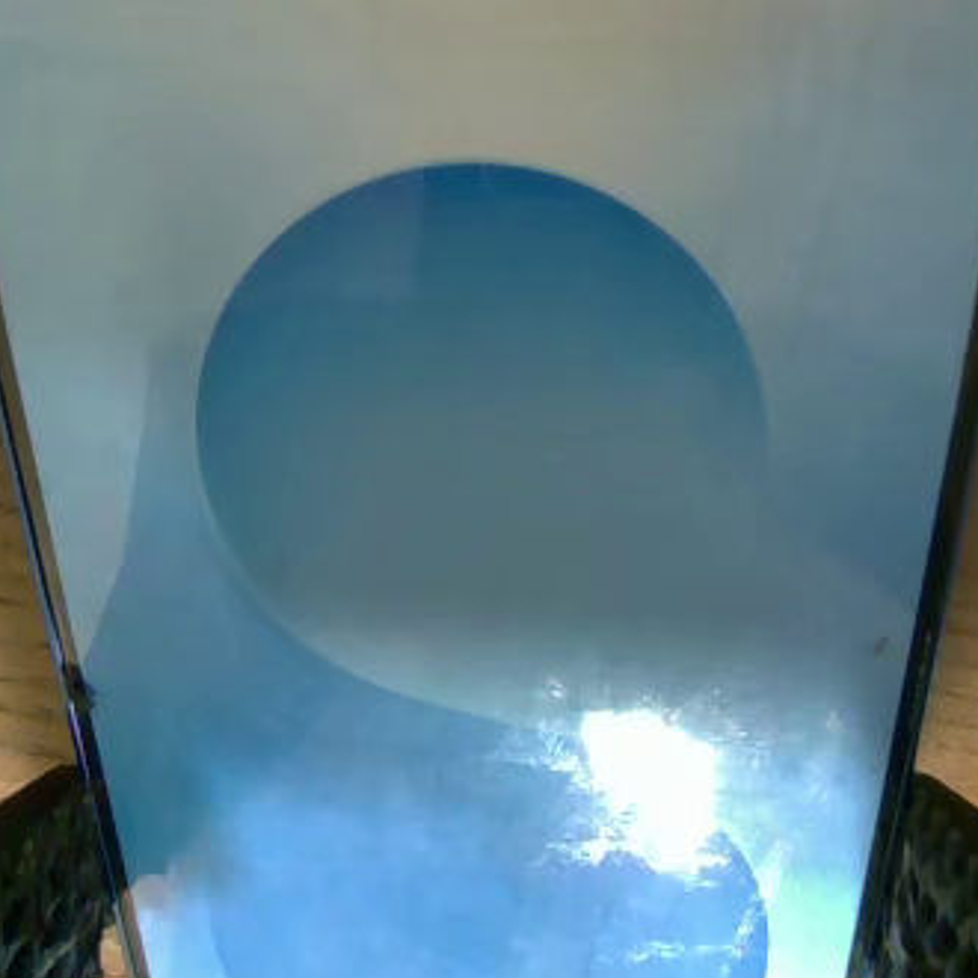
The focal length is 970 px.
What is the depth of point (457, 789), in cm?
9.1
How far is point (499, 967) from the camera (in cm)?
9.7
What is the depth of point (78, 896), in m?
0.088
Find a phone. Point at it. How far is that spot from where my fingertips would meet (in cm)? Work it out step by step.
Where the fingertips would meet: at (492, 824), depth ≈ 9.5 cm
Phone: at (490, 247), depth ≈ 7.4 cm
Ahead = object depth − fingertip depth = 7.4 − 9.5 = -2.1 cm
Right of the fingertips ≈ 0.0 cm
Down from the fingertips ≈ -5.2 cm
Total distance = √(ahead² + right² + down²) = √((-2.1)² + 0.0² + (-5.2)²) = 5.6 cm
